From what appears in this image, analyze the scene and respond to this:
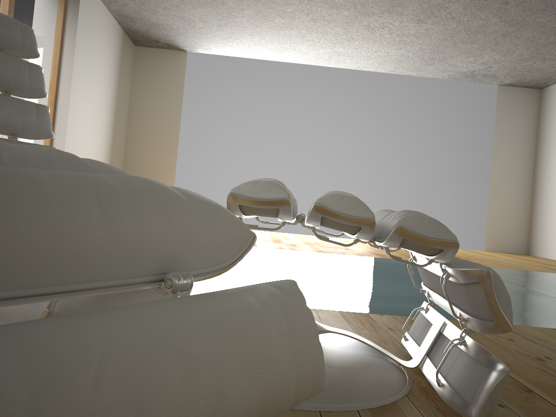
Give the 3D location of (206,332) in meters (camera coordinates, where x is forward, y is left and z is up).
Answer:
(0.35, 0.05, -0.10)

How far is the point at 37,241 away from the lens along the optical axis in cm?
34

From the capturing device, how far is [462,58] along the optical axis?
6.08m

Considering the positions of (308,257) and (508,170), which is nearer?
(308,257)

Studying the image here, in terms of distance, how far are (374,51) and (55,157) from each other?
6040 millimetres

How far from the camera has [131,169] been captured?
678 centimetres

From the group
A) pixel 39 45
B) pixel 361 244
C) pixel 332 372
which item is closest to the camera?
pixel 332 372

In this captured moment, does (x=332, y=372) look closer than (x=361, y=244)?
Yes

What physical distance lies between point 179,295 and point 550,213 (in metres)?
7.26

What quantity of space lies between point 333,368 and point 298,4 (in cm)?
454

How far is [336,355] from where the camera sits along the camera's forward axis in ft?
3.54

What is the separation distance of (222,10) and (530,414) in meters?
5.06

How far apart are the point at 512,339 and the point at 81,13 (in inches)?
187

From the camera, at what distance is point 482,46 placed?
5626mm

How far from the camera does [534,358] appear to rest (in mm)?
1424

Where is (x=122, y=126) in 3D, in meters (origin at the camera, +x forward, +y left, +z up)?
(6.57, 2.12, 0.92)

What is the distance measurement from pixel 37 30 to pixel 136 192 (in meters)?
4.50

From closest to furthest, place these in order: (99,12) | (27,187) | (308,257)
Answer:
(27,187) → (308,257) → (99,12)

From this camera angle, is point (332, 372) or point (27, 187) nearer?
point (27, 187)

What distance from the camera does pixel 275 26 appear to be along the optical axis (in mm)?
5581

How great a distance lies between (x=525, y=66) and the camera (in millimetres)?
6172

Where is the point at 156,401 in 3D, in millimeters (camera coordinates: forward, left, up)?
(289, 73, -125)

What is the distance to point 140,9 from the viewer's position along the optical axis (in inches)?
214
